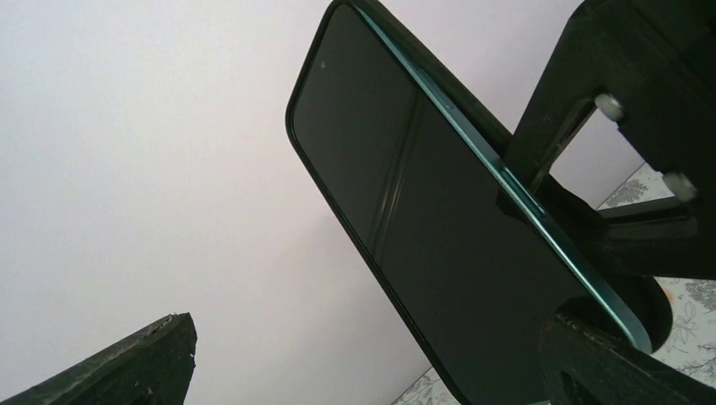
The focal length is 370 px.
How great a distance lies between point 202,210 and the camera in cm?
38.5

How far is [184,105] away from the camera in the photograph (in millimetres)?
353

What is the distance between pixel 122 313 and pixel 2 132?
8.01 inches

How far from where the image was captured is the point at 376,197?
142 mm

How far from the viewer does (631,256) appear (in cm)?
8.5

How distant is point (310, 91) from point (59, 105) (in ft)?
0.974

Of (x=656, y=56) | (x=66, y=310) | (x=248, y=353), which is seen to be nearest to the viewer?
(x=656, y=56)

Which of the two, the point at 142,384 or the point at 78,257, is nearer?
the point at 142,384

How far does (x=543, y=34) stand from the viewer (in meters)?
0.453

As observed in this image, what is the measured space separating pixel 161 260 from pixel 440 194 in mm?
365

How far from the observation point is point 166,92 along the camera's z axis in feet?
1.134

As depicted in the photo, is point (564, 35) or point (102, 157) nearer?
point (564, 35)

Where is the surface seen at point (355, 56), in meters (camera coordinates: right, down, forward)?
(-0.001, -0.053, 0.133)

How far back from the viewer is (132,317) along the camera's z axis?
39.5 centimetres

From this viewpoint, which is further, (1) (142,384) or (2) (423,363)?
(2) (423,363)

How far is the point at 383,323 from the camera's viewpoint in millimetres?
500

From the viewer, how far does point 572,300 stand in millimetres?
93

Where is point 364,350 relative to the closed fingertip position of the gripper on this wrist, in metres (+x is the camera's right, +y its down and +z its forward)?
(0.005, 0.171, 0.408)

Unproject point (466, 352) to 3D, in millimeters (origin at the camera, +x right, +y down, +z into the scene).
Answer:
(37, 52, 126)

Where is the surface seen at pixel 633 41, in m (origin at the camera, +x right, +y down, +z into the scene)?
(0.050, -0.029, 0.066)

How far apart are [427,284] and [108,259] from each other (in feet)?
1.216

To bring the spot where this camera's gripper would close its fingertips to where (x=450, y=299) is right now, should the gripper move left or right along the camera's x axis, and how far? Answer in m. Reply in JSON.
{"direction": "right", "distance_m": 0.029}

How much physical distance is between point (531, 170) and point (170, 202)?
14.46 inches

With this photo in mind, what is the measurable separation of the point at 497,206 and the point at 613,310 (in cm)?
3.7

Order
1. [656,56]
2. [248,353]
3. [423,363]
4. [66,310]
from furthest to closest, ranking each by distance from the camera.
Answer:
[423,363], [248,353], [66,310], [656,56]

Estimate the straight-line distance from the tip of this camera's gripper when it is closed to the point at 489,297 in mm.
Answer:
42

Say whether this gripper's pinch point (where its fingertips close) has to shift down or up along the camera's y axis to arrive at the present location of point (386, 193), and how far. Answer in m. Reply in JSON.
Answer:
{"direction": "up", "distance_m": 0.037}
